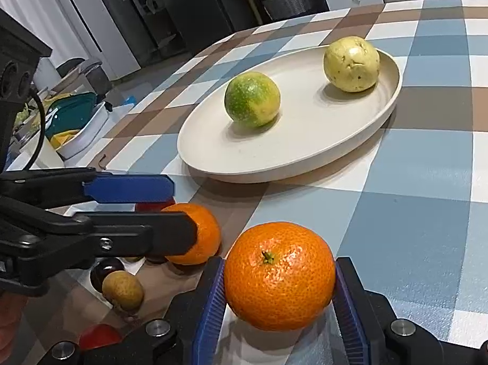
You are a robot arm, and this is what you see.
### Based on this photo, what's the distance between the yellow fruit at pixel x=352, y=64 and the green citrus at pixel x=251, y=100? Give it in cm.
8.4 cm

### Would a 2.1 cm slot accommodate the green citrus widthwise? Return a boolean.
False

### The cream plate — depth? Give it in cm.
27.8 cm

### Find the distance between the yellow fruit and the camera. Give it in cm.
23.8 cm

### How far away from the viewer does the green citrus sit? Give it in cm.
25.4 cm

